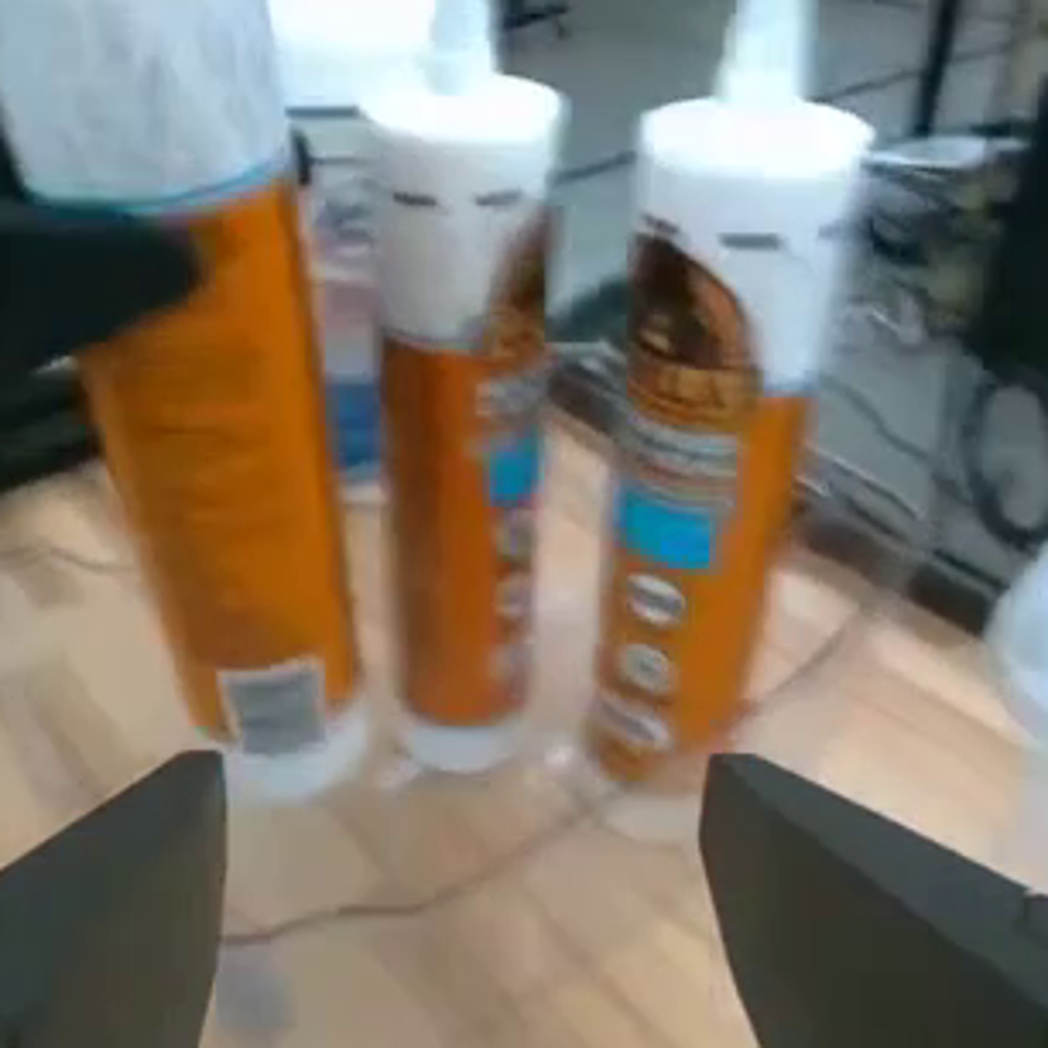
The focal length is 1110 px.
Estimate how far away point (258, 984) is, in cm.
33.7
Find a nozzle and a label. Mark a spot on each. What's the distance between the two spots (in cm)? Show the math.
Nozzle: at (460, 59), depth ≈ 26.4 cm
Label: at (200, 385), depth ≈ 21.1 cm
Gap in the image plane ≈ 10.4 cm
Depth gap = 26.4 − 21.1 = 5.3 cm
Distance = √(gap in the image plane² + depth gap²) = √(10.4² + 5.3²) = 11.7 cm
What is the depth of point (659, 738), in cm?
33.5
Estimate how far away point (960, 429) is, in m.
2.082
